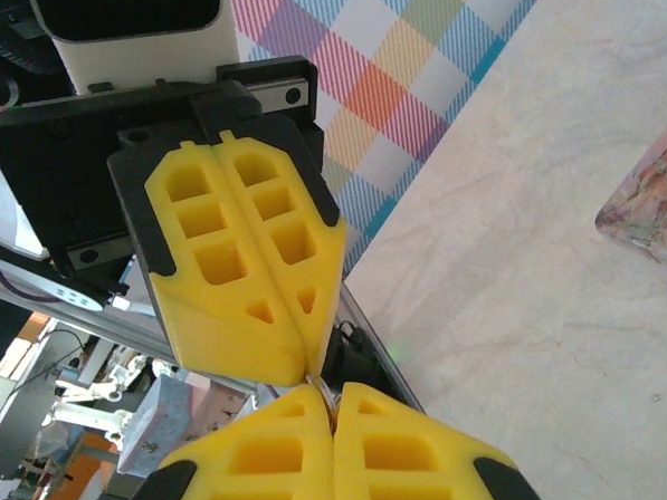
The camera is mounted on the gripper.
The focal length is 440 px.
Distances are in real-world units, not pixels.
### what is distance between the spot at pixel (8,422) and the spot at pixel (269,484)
Looks like 104.3 centimetres.

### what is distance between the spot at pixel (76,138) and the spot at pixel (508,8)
Looks like 86.4 centimetres.

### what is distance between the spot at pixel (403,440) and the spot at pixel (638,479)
Looks like 32.8 centimetres.

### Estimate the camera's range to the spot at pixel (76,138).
Depth: 11.9 centimetres.

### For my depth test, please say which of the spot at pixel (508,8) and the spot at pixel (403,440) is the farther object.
It's the spot at pixel (508,8).

